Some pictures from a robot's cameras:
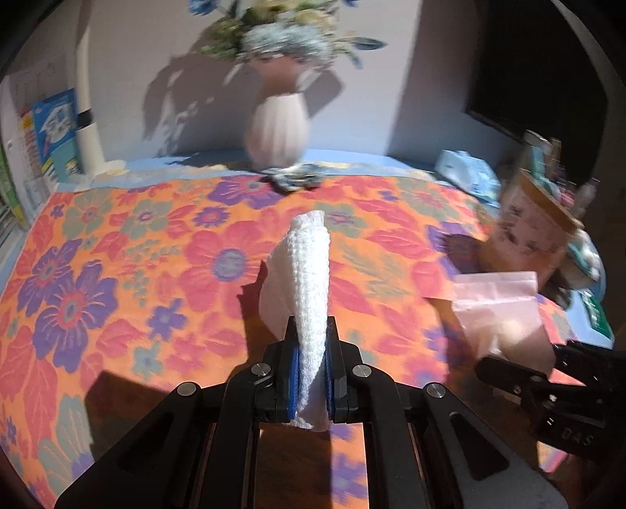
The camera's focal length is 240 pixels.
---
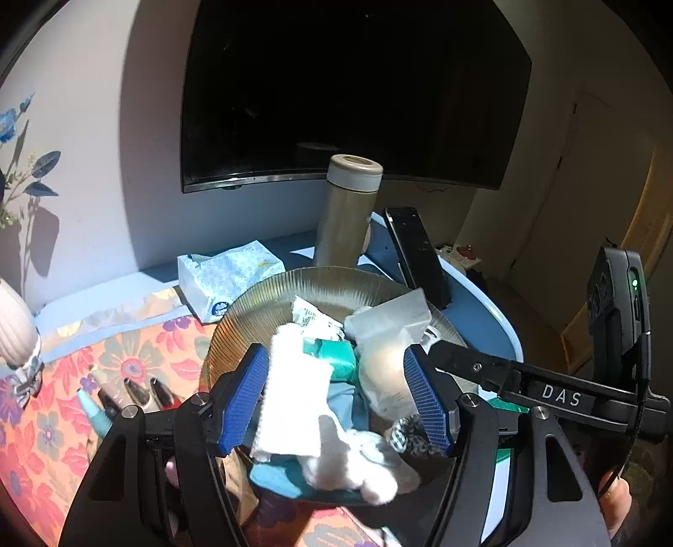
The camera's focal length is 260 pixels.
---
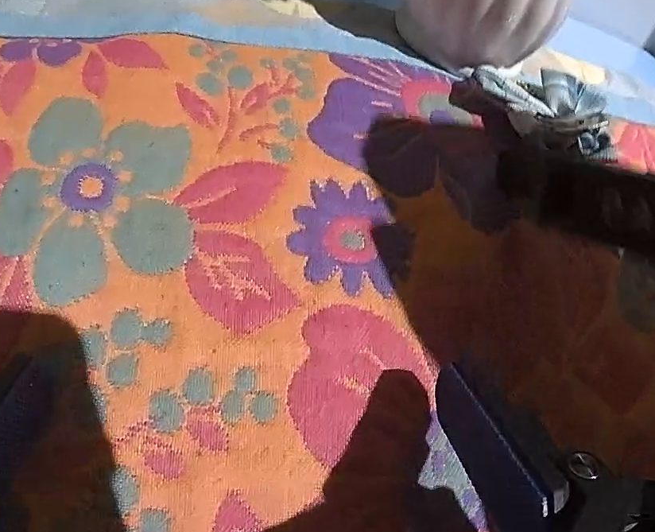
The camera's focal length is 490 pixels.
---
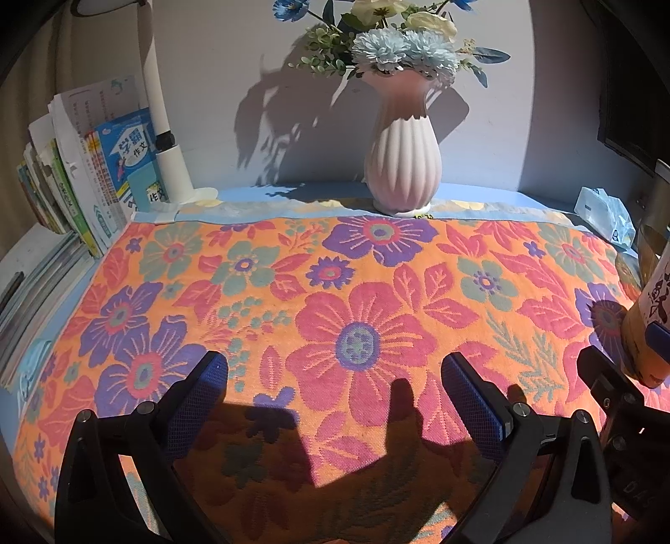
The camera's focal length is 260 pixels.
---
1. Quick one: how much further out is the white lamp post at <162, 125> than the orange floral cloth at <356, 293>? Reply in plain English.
Roughly 9.4 cm.
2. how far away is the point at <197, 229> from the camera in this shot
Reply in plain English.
Around 28.7 cm.
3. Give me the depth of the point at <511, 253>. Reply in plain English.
Depth: 21.5 cm.
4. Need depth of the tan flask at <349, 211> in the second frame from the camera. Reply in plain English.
The tan flask at <349, 211> in the second frame sits about 31.7 cm away.
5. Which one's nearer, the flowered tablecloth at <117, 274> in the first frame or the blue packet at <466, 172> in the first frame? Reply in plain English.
The flowered tablecloth is closest.
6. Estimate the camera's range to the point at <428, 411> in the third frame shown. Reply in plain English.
Depth: 12.5 cm.
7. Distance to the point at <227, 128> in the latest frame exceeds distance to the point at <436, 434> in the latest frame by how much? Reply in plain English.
Something like 24.1 cm.
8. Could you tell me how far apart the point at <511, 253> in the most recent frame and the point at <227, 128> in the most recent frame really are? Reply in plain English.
Best guess: 44.4 cm.
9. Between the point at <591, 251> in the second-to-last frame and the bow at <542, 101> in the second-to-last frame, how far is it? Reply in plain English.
7.9 cm
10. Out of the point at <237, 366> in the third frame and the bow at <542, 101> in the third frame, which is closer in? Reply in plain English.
The point at <237, 366> in the third frame is closer.
